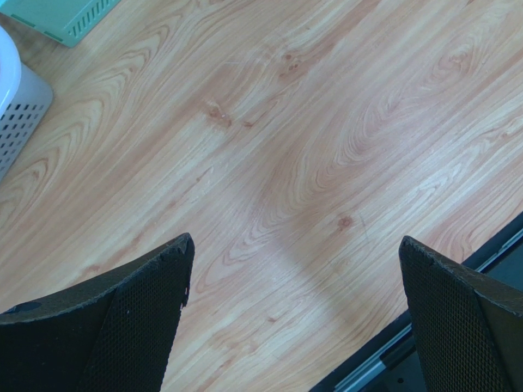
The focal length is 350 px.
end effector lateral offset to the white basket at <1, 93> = 22 centimetres to the left
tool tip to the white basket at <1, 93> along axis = 14 centimetres
